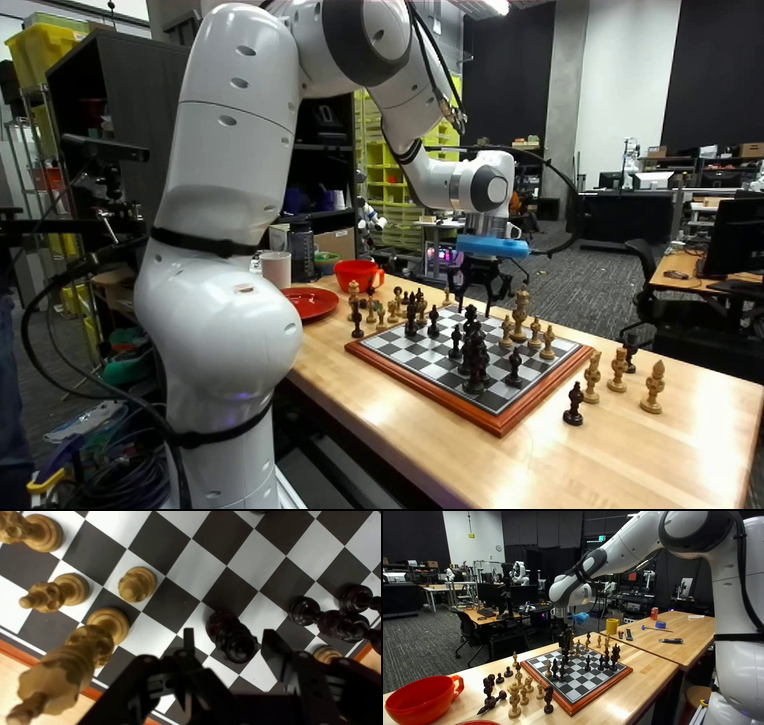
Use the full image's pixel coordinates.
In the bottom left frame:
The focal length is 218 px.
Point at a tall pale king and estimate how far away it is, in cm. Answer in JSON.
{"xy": [59, 672], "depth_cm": 9.9}
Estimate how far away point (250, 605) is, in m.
0.210
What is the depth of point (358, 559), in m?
0.207
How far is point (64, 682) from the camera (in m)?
0.099
